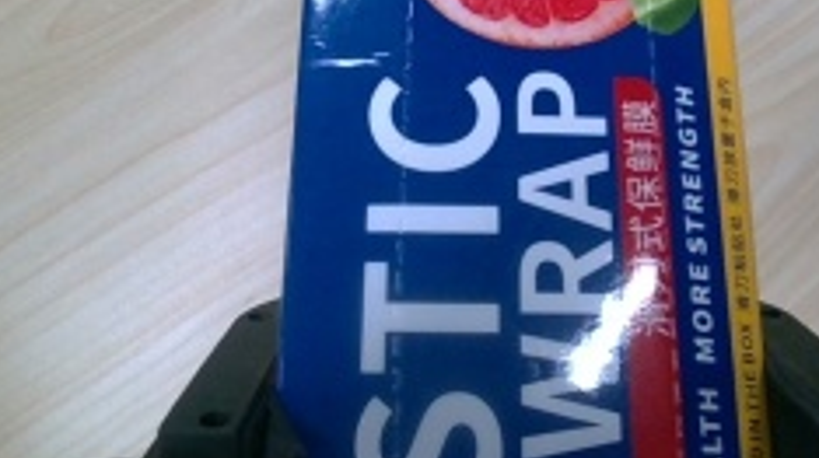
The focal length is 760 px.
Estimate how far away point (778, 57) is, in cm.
29.6
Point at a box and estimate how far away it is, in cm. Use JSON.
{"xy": [516, 232], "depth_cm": 8.6}
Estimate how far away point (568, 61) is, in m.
0.093
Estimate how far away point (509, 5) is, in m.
0.095
